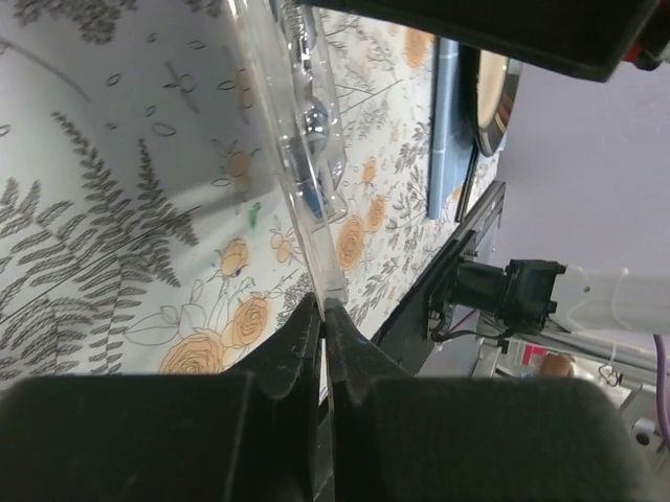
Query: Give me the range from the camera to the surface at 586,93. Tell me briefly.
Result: Depth: 61.1 centimetres.
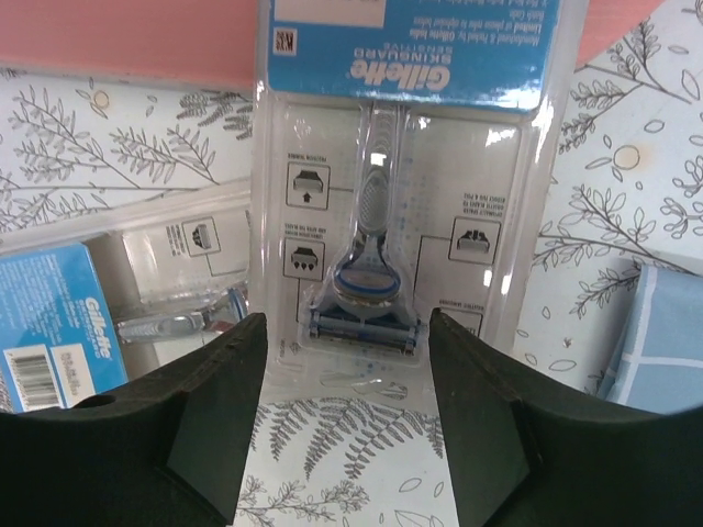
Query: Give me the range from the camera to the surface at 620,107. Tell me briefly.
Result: Depth: 15.8 centimetres.
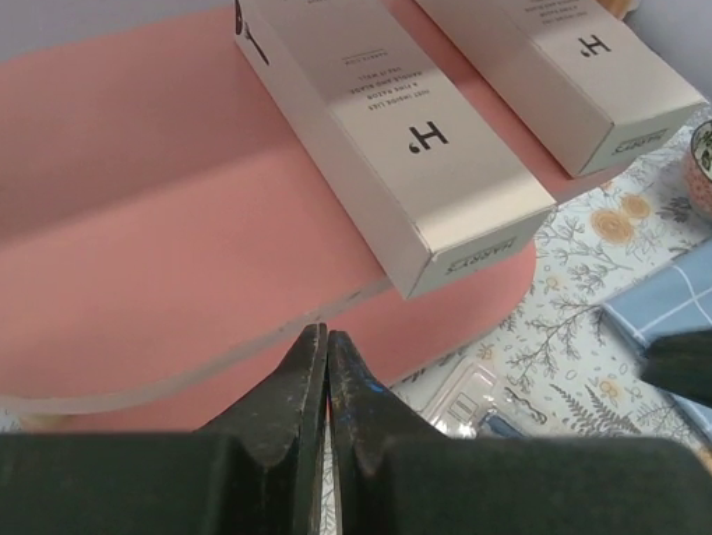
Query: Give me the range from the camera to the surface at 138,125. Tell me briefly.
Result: Depth: 23.1 centimetres.
